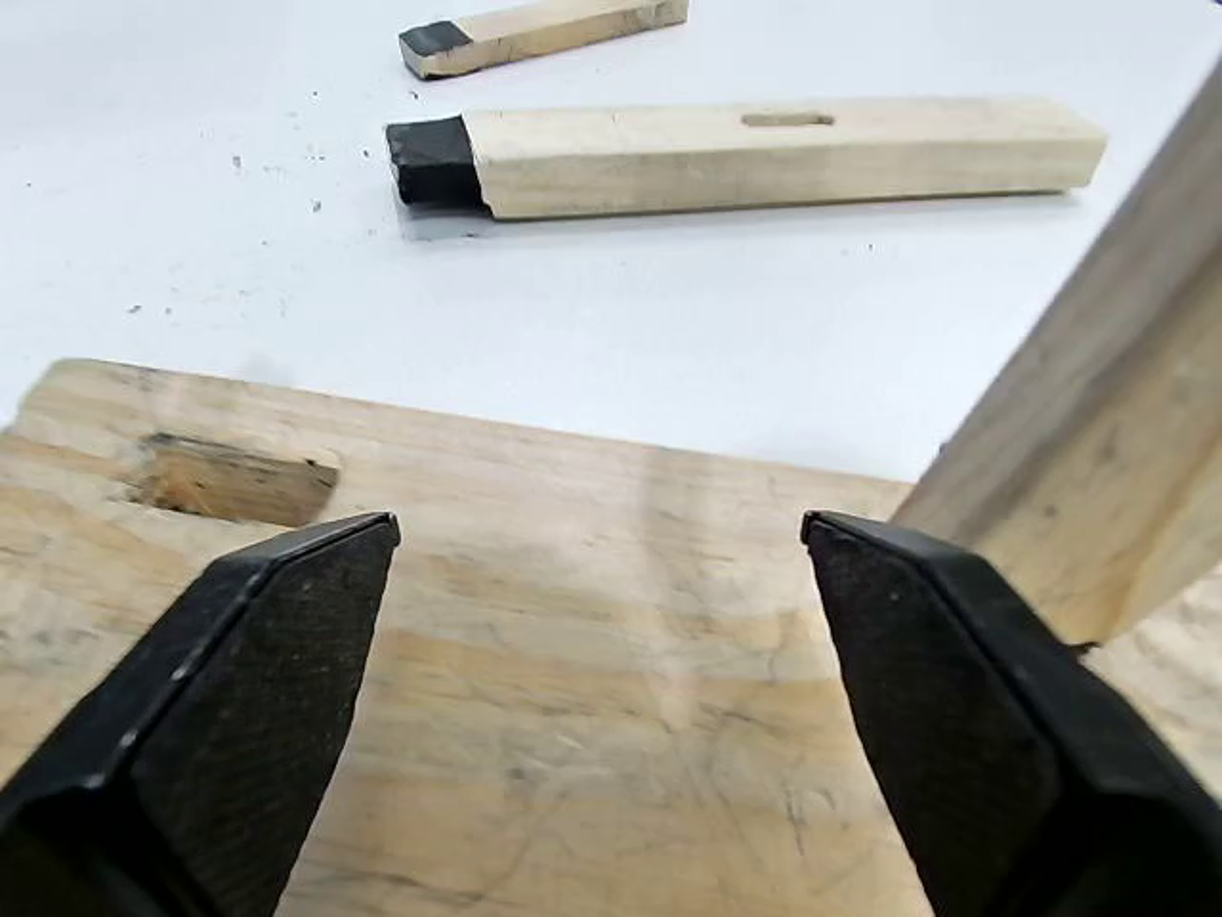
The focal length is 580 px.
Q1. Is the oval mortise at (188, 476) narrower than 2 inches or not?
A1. yes

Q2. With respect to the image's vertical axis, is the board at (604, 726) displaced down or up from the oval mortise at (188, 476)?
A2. down

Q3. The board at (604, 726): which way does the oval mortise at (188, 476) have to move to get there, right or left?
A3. right

